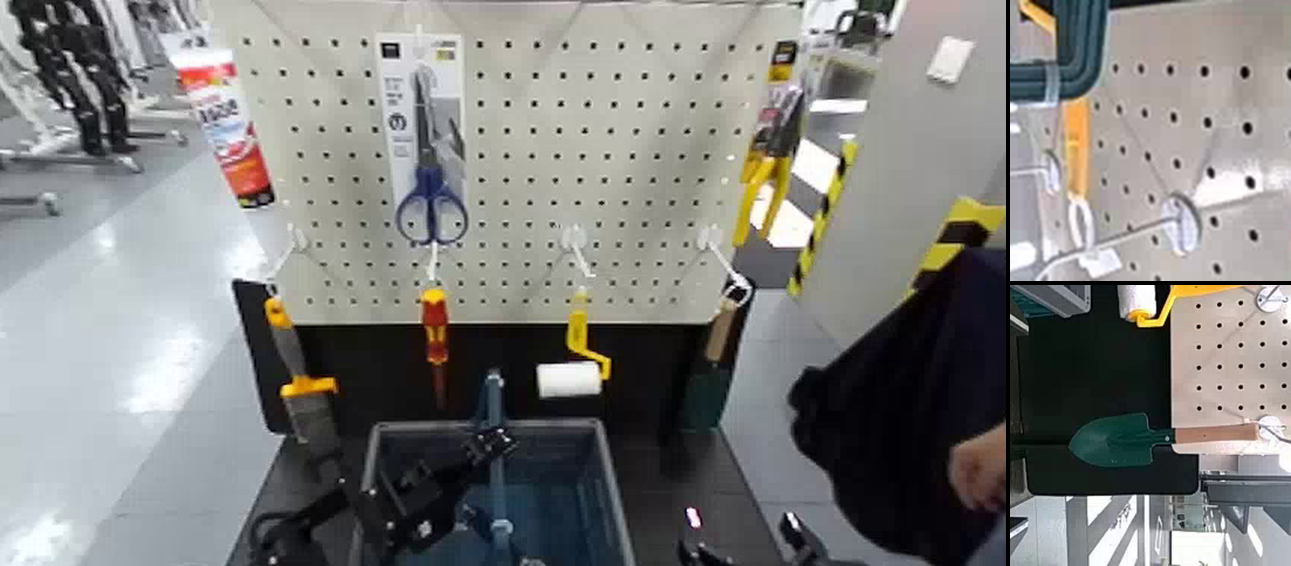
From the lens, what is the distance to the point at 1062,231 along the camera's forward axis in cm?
49.7

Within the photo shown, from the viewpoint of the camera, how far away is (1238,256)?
0.33 m

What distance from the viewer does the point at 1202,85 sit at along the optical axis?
32.1 centimetres

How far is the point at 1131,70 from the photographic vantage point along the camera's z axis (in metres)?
0.37

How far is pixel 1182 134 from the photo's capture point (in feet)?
1.13

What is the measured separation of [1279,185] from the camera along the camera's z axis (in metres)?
0.29

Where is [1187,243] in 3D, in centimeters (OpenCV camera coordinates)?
(2.1, 6.3, 35.6)

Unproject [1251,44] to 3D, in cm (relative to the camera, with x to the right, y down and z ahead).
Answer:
(4.9, -4.9, 28.8)

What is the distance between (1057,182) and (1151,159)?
142 mm

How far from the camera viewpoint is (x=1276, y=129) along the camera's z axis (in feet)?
0.94

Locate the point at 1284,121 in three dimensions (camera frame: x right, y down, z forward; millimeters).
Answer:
(62, -10, 282)

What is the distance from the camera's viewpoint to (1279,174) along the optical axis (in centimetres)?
29.1

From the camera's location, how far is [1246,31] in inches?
11.41
